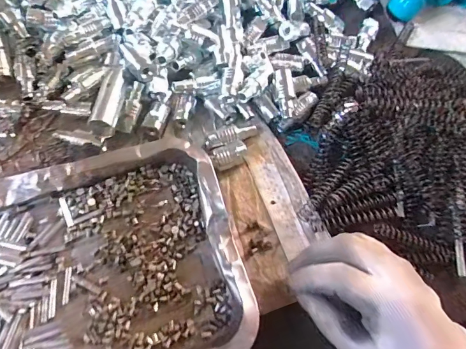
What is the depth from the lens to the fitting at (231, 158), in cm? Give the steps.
Opposite edges: (212, 162), (247, 150)
True span across the line of sight ≈ 3.6 cm
Apparent span = √((247 - 212)² + (162 - 150)²) = 37 px
Focal length ≈ 370 px
Depth = focal length · true span / apparent span = 370 · 3.6 / 37 = 36.0 cm
